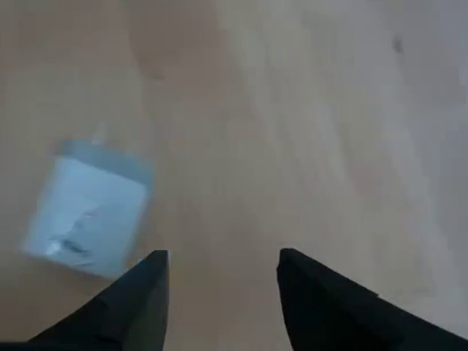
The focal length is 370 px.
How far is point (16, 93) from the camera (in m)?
0.146
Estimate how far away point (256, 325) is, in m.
0.151
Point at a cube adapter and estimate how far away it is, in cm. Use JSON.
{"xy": [88, 211], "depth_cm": 14.5}
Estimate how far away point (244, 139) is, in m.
0.165
